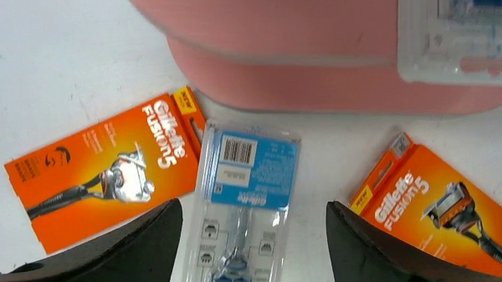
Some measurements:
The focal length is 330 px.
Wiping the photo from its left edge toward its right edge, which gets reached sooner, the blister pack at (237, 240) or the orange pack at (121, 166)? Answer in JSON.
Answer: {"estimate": "the orange pack"}
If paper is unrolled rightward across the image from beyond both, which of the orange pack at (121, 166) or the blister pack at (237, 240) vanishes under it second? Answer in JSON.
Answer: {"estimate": "the blister pack"}
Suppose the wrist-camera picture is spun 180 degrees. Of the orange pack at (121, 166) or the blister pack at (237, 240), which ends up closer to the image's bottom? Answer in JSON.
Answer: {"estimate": "the orange pack"}
